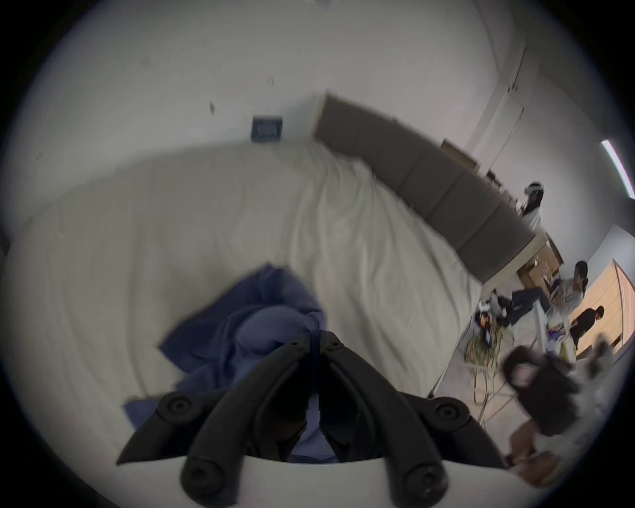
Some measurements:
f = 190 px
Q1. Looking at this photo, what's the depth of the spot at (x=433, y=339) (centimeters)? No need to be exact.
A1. 35 centimeters

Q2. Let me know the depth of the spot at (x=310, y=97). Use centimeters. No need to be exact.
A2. 82 centimeters

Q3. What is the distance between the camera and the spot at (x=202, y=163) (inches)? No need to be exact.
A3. 20 inches

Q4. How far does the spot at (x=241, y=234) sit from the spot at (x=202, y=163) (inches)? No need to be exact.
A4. 15 inches

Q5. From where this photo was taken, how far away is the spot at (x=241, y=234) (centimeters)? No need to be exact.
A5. 37 centimeters

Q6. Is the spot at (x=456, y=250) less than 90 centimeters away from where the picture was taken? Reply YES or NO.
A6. YES

